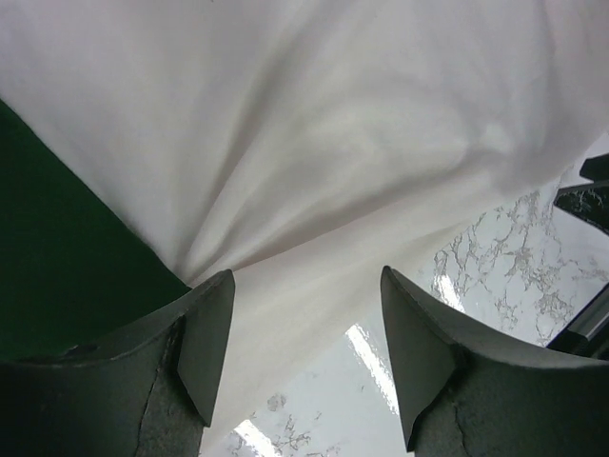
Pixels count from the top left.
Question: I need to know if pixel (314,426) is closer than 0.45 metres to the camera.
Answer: yes

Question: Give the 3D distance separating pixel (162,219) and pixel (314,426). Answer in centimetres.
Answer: 18.1 centimetres

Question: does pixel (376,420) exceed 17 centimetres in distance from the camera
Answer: yes

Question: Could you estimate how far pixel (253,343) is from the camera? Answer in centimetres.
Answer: 22.6 centimetres

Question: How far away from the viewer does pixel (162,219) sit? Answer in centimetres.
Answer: 18.4 centimetres

